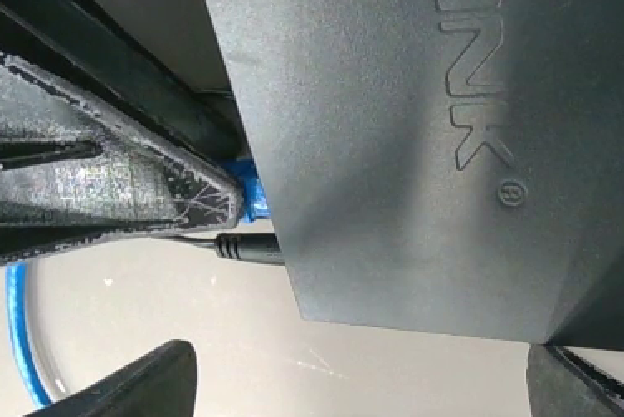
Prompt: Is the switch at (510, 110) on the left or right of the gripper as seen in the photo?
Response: Right

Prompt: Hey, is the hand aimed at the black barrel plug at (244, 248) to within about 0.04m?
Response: Yes

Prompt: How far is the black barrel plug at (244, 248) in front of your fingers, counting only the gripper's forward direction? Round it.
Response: 3cm

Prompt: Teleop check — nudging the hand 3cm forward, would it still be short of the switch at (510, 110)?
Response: No

